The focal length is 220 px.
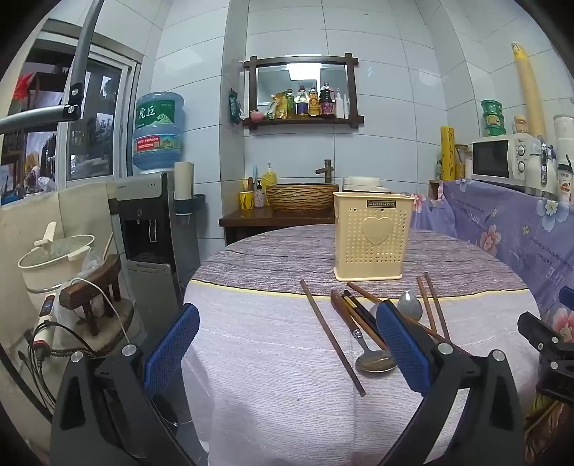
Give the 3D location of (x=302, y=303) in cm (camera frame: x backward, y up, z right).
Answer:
(-32.9, -9.6, 2.3)

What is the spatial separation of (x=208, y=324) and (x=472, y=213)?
3.914 ft

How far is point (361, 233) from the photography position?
36.0 centimetres

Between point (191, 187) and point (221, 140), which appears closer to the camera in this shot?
point (191, 187)

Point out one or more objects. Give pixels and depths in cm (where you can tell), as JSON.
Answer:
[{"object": "cream perforated utensil holder", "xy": [371, 237], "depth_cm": 36.0}, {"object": "sink counter", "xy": [287, 215], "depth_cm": 105.8}, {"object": "round table", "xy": [269, 358], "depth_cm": 21.8}, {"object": "water dispenser", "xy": [154, 229]}, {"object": "wooden-handled spoon", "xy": [375, 360], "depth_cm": 20.0}, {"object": "pot", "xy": [54, 258]}]

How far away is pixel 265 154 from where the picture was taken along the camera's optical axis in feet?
4.501

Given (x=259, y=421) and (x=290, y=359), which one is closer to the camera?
(x=259, y=421)

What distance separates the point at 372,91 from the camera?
3.813 feet

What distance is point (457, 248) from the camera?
50.5 cm

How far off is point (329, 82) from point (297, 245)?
4.155 feet

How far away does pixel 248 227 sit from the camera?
1.067m

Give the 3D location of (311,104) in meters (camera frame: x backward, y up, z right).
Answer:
(-1.171, 0.843, 0.146)

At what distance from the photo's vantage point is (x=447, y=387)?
4.2 centimetres

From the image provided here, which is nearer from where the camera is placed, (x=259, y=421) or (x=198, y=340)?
(x=259, y=421)

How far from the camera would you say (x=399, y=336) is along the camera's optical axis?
0.261 ft

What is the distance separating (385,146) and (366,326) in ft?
4.475

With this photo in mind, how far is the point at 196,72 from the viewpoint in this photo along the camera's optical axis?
879 millimetres

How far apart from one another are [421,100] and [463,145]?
471mm
